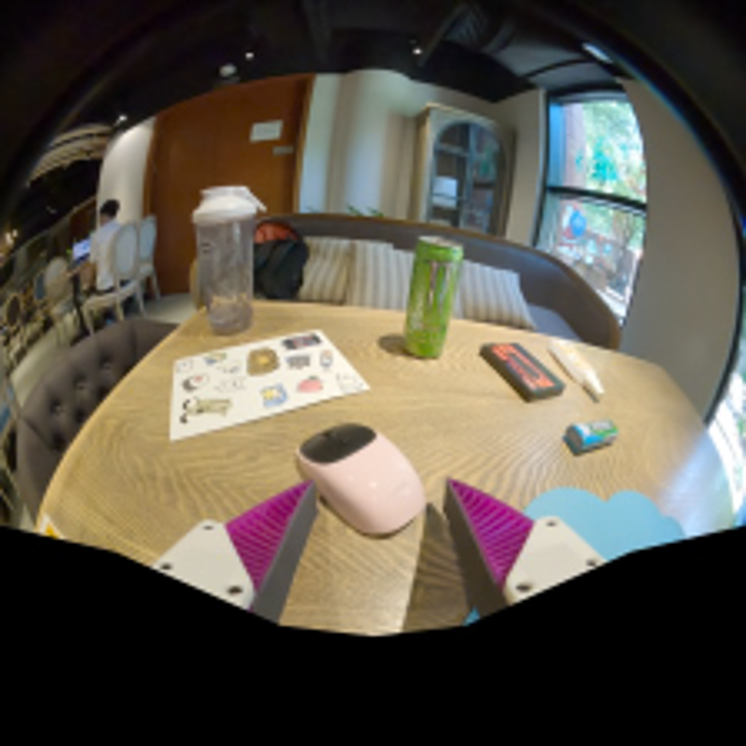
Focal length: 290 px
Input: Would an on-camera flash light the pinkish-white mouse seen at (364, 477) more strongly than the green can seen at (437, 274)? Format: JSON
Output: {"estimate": "yes"}
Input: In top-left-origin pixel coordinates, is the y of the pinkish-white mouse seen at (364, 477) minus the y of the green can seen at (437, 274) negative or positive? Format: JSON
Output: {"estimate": "positive"}
